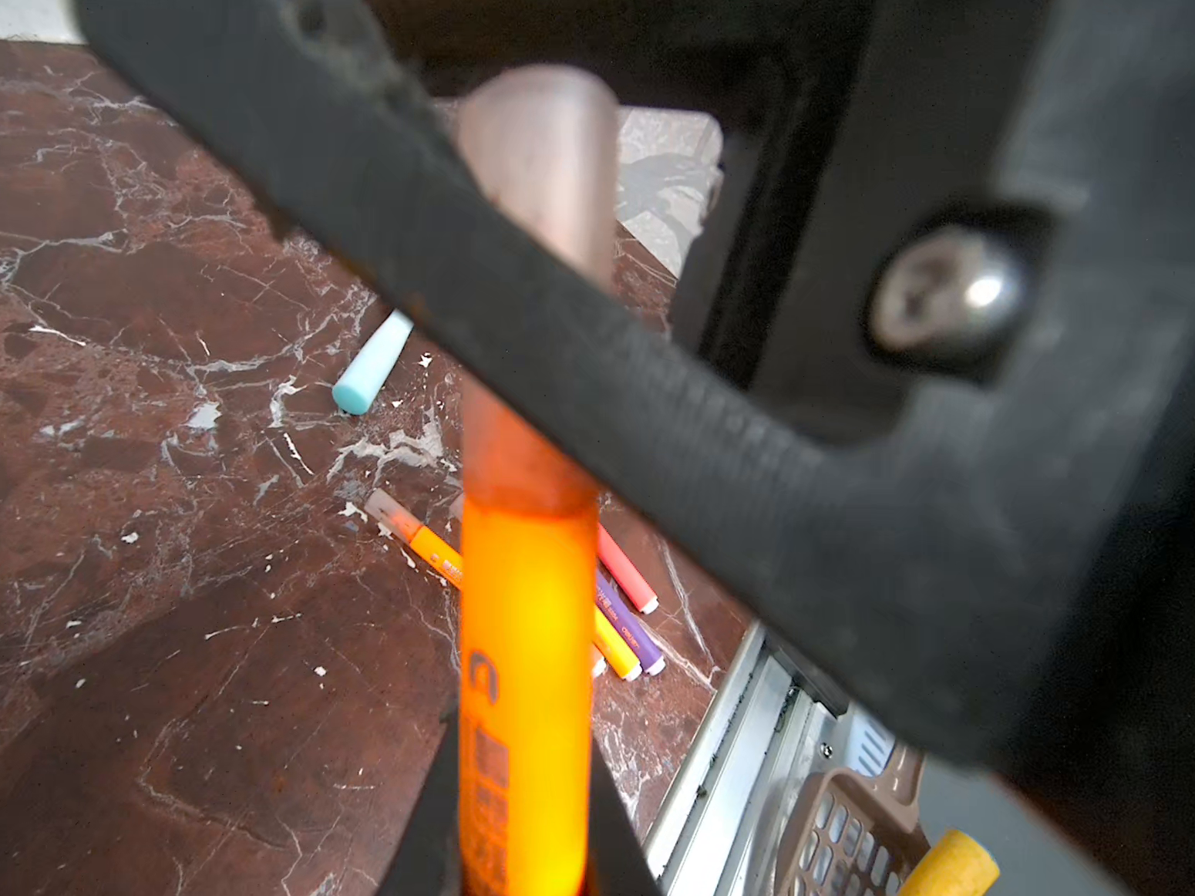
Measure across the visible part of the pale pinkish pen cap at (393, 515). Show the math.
Physical span ~ 3.5 cm
Endpoints: (369, 497), (416, 533)
Span in the image = sqrt((416 - 369)**2 + (533 - 497)**2) = 59 px
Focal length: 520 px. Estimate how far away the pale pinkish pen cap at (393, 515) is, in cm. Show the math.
Distance = focal length * physical span / span in the image = 520 * 3.5 / 59 = 30.8 cm
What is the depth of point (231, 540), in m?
0.28
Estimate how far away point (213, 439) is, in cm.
30.7
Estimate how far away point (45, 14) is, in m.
0.44
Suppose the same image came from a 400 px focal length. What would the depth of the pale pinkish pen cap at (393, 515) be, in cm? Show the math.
Distance = focal length * physical span / span in the image = 400 * 3.5 / 59 = 23.7 cm
